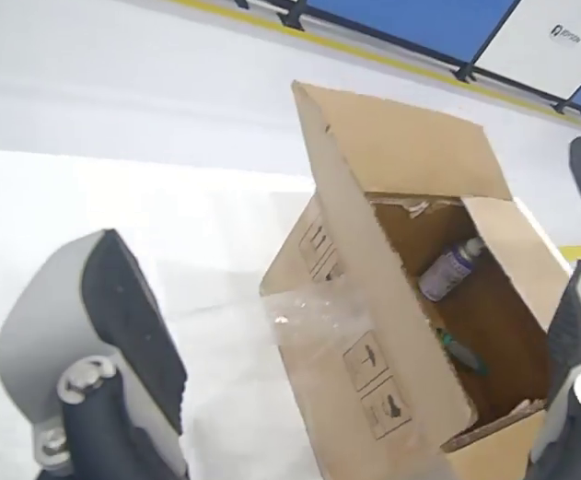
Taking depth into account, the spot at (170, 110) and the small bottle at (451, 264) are 1439 mm apart.
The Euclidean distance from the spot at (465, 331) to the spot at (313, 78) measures 1976 mm.
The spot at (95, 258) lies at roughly 94 mm from the camera.
